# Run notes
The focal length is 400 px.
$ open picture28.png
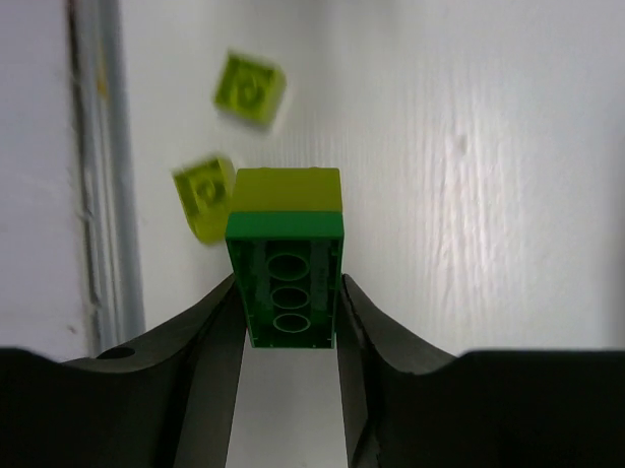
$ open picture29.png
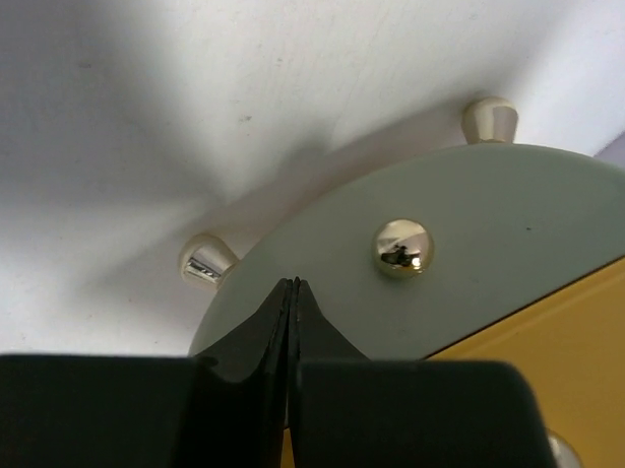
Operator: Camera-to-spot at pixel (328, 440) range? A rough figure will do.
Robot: roughly 30 mm
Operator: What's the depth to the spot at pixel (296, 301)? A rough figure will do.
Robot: roughly 114 mm
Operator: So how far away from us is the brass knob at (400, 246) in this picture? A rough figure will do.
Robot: roughly 138 mm
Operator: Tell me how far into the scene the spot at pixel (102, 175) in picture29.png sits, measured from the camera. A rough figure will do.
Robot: roughly 135 mm
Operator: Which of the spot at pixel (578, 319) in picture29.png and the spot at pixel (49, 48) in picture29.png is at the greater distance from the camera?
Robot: the spot at pixel (578, 319) in picture29.png
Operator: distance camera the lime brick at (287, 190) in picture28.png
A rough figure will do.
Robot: roughly 115 mm
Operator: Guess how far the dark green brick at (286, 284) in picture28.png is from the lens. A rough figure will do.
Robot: roughly 123 mm
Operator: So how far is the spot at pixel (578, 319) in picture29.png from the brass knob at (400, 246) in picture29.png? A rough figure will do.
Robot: roughly 59 mm
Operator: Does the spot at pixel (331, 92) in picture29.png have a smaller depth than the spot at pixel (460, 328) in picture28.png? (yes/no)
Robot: yes
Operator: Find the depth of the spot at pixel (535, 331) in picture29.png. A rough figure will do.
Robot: roughly 123 mm
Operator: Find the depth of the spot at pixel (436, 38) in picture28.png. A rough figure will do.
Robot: roughly 226 mm
